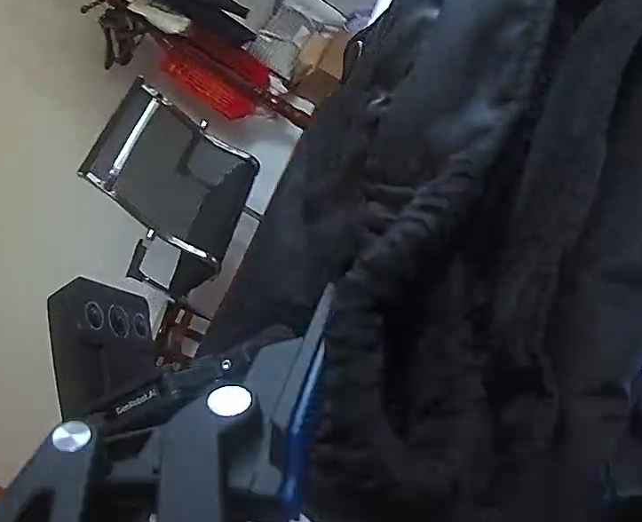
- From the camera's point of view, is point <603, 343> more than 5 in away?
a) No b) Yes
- a
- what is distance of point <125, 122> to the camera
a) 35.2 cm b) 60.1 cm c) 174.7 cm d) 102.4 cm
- c
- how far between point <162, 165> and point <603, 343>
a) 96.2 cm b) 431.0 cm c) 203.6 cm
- c
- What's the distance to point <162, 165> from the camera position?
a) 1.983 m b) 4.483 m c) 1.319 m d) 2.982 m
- a
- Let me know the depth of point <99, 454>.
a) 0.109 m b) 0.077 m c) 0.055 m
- b
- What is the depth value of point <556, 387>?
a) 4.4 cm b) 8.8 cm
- b
